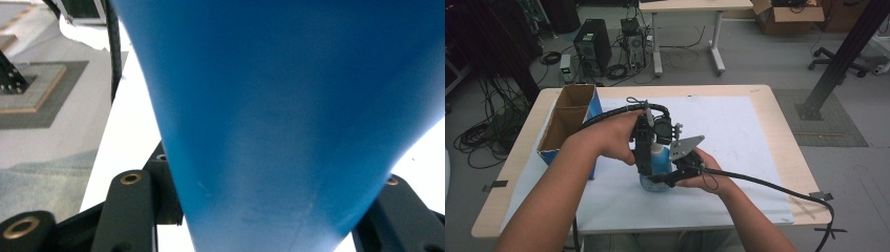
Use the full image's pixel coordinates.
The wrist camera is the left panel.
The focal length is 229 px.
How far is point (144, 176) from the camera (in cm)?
7.7
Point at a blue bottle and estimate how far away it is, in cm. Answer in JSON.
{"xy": [283, 105], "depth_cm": 4.0}
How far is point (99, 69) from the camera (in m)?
1.53
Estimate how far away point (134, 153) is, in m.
0.22
